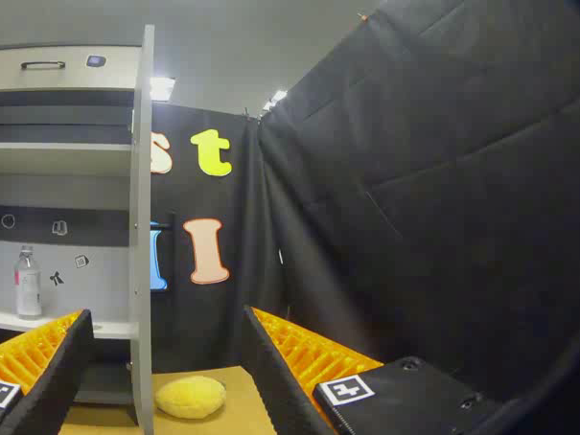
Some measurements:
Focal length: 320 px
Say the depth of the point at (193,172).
120.7 centimetres
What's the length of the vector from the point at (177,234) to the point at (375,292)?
76.4 centimetres
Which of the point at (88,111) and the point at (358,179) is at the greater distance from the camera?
the point at (358,179)
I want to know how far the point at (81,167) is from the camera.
65.0 centimetres
